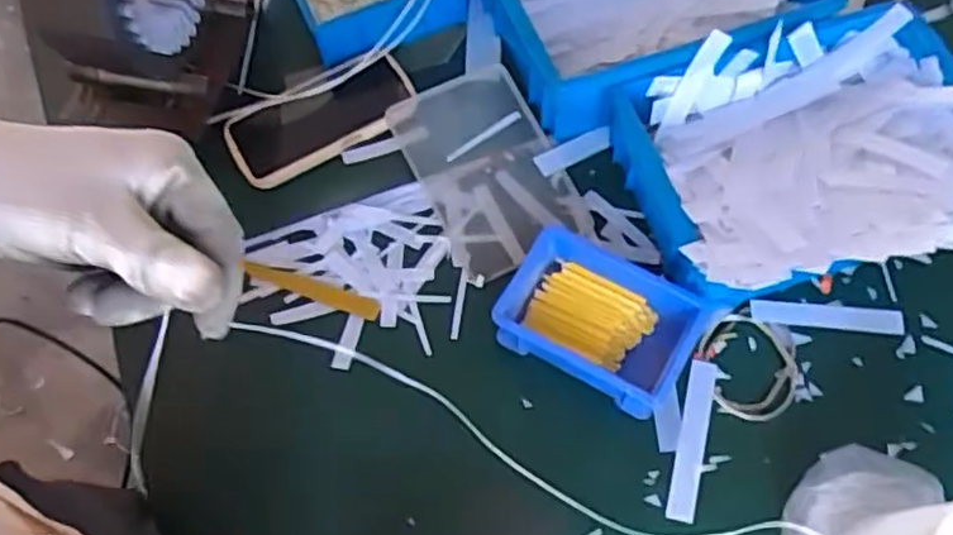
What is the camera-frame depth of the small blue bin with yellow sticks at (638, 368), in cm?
62.8
